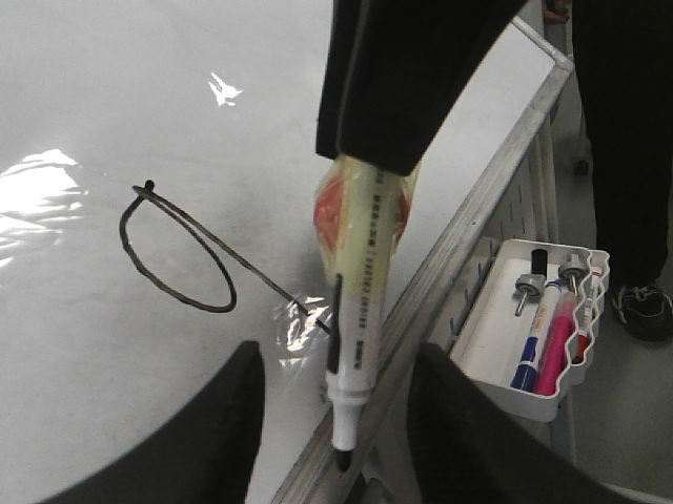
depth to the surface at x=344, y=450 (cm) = 15.5
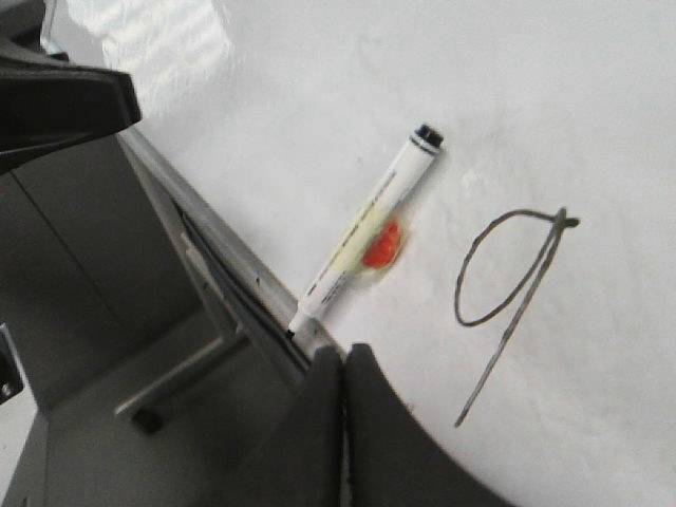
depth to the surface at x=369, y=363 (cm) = 10.2
